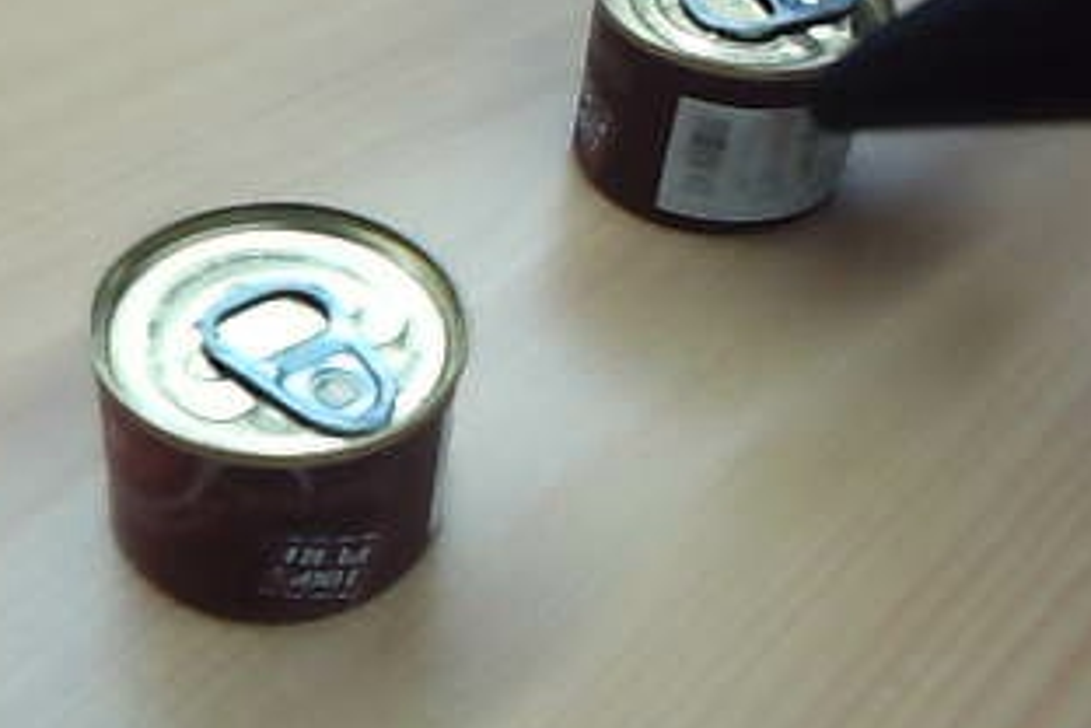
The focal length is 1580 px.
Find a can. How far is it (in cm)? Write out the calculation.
Pixel: (274, 337)
Edge pixels: (279, 204), (279, 617)
Size in pixels = 617 − 204 = 413 px
Actual size ≈ 6.3 cm
Depth = focal length × actual size ÷ size in pixels = 1580 × 6.3 ÷ 413 = 24.1 cm
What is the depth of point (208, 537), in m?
0.23
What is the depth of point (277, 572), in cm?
23.0
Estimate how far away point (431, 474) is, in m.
0.23
